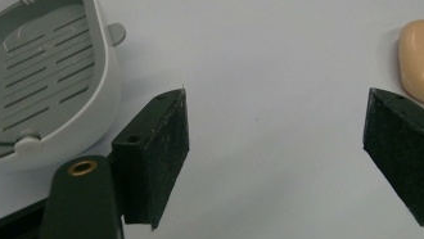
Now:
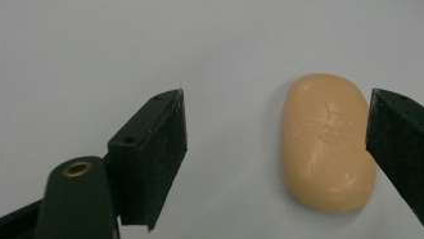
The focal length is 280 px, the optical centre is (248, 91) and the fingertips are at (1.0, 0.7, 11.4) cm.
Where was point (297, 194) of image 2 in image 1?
[412, 94]
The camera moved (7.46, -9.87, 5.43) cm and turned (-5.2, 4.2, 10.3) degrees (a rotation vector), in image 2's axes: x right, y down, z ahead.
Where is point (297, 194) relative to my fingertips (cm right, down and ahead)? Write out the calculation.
In image 1: (412, 94)
Lens distortion: small
Corrected for the turn = (412, 94) rotated by (5.2, -4.2, -10.3) degrees = (382, 42)
Shift in y = 42 - 194 = -152 px
Pixels from centre = 42 - 91 = -49 px
Depth = (focal length * move down - pixels from centre * move ahead) / shift = (280 * (-9.87) - (-49) * 5.43) / (-152) = (-2763.6 - (-266.07)) / (-152) = -2497.53 / (-152) = 16.4 cm
Right of the camera = (x - centre x) * depth / focal length = (297 - 248) * 16.4 / 280 = 2.9 cm
Down from the camera = (y - centre y) * depth / focal length = (194 - 91) * 16.4 / 280 = 6.0 cm
Offset = (right, down, depth) - fingertips = (2.9, 6.0, 16.4) - (1.0, 0.7, 11.4) = (1.9, 5.3, 5.0) cm
Would closing now pinch that exact spot? no
